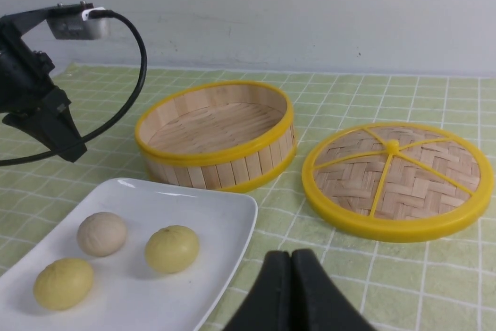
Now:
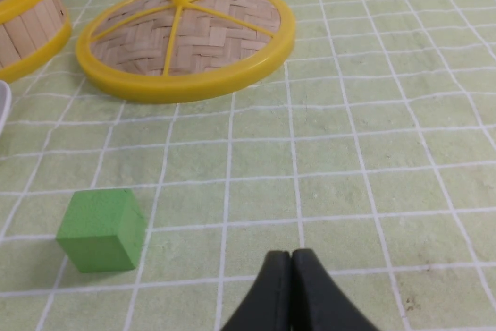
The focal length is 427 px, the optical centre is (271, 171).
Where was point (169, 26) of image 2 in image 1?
[380, 172]
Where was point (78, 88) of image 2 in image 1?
[299, 207]
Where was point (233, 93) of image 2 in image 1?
[427, 242]
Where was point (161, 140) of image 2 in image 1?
[362, 277]
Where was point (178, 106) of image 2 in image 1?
[377, 243]
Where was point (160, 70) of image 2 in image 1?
[367, 210]
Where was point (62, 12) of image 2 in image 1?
[293, 136]
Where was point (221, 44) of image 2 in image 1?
[422, 196]
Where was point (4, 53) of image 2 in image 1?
[253, 170]
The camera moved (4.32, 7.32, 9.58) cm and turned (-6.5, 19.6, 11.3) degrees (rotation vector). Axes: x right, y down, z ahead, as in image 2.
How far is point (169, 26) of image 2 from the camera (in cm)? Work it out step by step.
In image 1: (380, 172)
Lens distortion: small
With the camera's turn undone = (380, 172) rotated by (6.5, -19.6, -11.3) degrees = (226, 117)
Parallax in y = 117 − 26 = 91 px
Pixels from centre = 117 − 171 = -54 px
Depth = (focal length × move down − pixels from centre × move ahead) / parallax = (427 × 7.32 − (-54) × 9.58) / 91 = (3125.64 − (-517.32)) / 91 = 3642.96 / 91 = 40.0 cm
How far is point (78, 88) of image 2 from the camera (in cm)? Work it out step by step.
In image 1: (299, 207)
Lens distortion: small
With the camera's turn undone = (299, 207) rotated by (6.5, -19.6, -11.3) degrees = (153, 167)
Parallax in y = 167 − 88 = 79 px
Pixels from centre = 167 − 171 = -4 px
Depth = (focal length × move down − pixels from centre × move ahead) / parallax = (427 × 7.32 − (-4) × 9.58) / 79 = (3125.64 − (-38.32)) / 79 = 3163.96 / 79 = 40.1 cm
